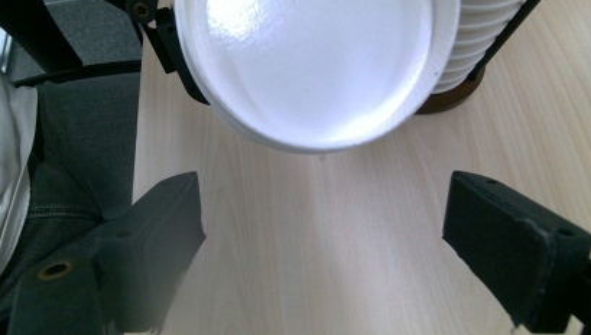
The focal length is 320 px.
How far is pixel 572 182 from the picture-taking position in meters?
0.233

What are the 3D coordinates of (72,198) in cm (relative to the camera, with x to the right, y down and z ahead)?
(-23.7, 3.3, 33.1)

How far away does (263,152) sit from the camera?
0.829ft

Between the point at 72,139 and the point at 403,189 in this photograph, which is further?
the point at 72,139

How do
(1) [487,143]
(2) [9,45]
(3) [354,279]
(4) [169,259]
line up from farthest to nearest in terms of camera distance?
1. (2) [9,45]
2. (1) [487,143]
3. (3) [354,279]
4. (4) [169,259]

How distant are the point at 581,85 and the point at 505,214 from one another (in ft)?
0.907

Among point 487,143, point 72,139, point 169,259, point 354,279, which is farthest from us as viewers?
point 72,139

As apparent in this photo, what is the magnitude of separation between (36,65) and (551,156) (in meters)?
1.360

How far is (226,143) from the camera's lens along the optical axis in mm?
256

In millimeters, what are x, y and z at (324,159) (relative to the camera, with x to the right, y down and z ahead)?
(23, -6, 249)

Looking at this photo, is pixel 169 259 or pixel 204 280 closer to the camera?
pixel 169 259

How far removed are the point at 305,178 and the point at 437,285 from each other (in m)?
0.119

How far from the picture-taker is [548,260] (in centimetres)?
6.4

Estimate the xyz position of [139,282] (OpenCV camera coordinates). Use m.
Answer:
(-0.033, 0.024, 0.065)

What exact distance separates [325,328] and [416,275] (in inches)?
2.85

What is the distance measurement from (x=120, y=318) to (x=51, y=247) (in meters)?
0.322

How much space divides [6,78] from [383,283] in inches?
18.30

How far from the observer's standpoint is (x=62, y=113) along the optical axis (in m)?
0.341

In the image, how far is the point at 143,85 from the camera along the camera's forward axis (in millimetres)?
278

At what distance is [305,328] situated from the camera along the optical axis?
0.210 meters

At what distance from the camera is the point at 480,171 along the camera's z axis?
9.43 inches

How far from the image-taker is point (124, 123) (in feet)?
1.135

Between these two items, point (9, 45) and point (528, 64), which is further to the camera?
point (9, 45)
